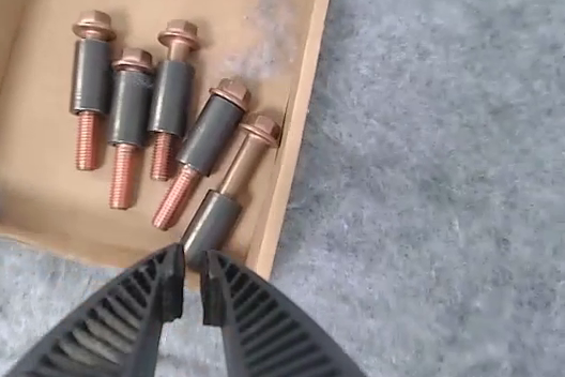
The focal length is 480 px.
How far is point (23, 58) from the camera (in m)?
0.247
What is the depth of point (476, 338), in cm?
20.6
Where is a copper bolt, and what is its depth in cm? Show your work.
Pixel: (185, 181)
Endpoints: (159, 228), (193, 168)
Size in the image = sqrt((193 - 159)**2 + (228 - 168)**2) = 69 px
Real size ~ 3.2 cm
Depth = focal length * real size / size in the image = 480 * 3.2 / 69 = 22.3 cm
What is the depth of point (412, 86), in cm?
22.9
